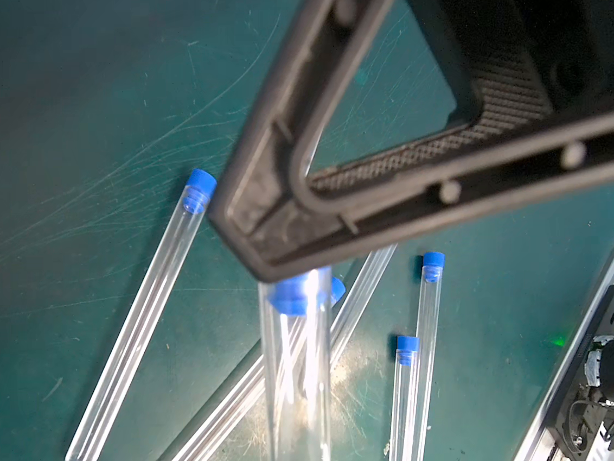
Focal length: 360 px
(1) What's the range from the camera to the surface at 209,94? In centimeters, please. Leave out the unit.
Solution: 23
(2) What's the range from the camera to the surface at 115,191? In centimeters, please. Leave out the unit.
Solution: 19
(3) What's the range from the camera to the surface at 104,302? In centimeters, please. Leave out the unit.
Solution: 18
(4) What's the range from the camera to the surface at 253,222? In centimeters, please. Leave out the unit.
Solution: 7
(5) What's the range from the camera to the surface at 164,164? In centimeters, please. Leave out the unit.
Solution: 21
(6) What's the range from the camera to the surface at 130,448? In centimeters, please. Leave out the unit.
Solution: 18
